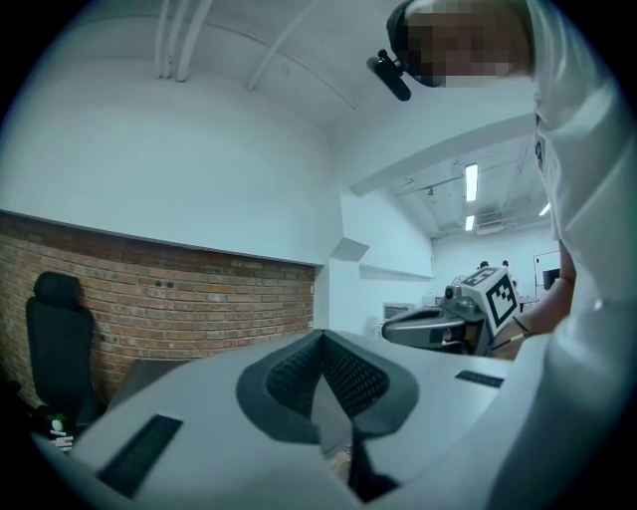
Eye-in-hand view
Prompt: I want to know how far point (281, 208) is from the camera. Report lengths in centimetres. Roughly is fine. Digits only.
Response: 107

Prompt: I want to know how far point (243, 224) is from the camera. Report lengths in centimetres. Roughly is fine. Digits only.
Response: 87

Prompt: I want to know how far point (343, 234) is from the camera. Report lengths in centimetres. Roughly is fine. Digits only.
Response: 115

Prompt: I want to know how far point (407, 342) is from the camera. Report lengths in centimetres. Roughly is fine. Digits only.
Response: 17

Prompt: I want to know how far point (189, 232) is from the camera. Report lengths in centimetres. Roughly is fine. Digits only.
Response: 66

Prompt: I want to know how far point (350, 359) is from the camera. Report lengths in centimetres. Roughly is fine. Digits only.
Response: 7

